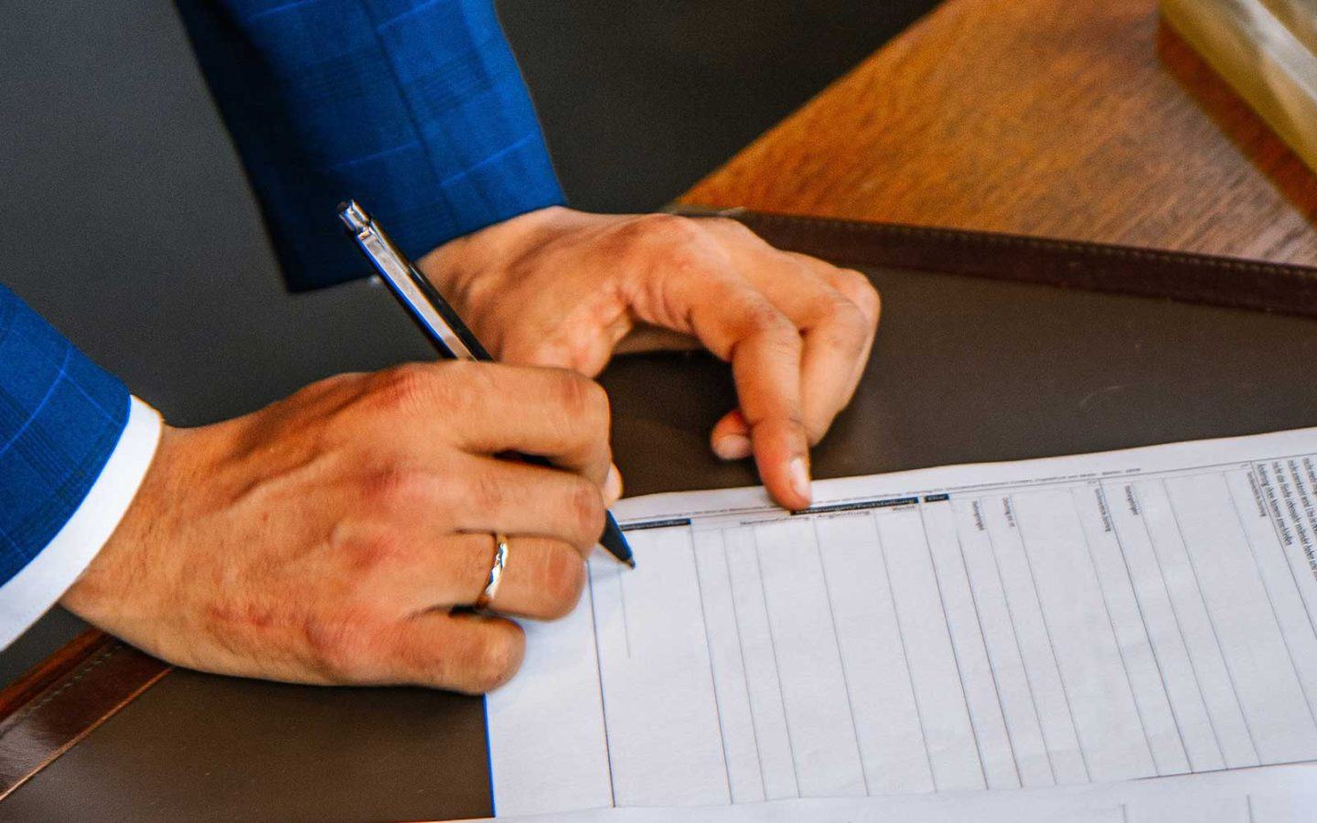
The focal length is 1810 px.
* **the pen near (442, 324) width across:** 0.4 in
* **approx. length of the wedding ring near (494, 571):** 0.8 in
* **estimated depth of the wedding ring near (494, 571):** 18.4 in
